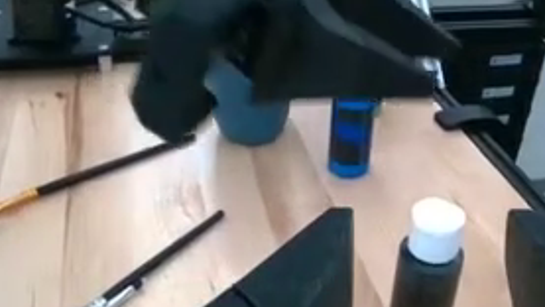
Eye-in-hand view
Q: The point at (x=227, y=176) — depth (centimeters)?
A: 50.8 cm.
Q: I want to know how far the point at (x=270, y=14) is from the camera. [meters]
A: 0.249 m.
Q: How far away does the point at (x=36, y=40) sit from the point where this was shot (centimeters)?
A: 65.2 cm.
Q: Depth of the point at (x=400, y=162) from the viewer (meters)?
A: 0.525 m.
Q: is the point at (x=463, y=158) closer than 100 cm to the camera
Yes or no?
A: Yes.
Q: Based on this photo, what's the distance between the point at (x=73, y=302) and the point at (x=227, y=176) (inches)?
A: 6.0 in.
